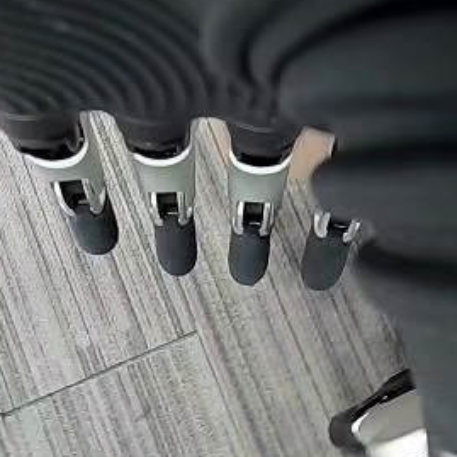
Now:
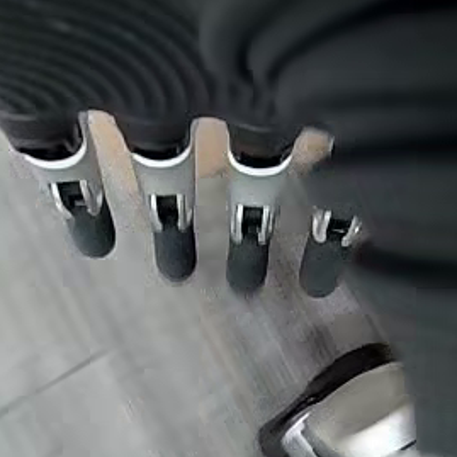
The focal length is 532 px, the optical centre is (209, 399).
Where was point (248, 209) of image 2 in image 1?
on the gripper
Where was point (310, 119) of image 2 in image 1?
on the gripper
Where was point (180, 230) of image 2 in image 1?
on the gripper
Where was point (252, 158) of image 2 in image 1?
on the gripper
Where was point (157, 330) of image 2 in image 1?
[248, 316]
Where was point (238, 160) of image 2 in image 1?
on the gripper
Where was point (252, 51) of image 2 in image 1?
on the gripper
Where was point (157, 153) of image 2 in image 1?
on the gripper
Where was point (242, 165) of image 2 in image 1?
on the gripper
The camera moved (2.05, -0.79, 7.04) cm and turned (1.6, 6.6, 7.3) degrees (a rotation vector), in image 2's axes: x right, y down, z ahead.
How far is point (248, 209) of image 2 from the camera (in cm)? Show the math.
Same point in image 1: it moves with the camera, so can't triangulate
Depth ≈ 15.8 cm
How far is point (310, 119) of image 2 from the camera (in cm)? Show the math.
Same point in image 1: it moves with the camera, so can't triangulate
Depth ≈ 6.3 cm
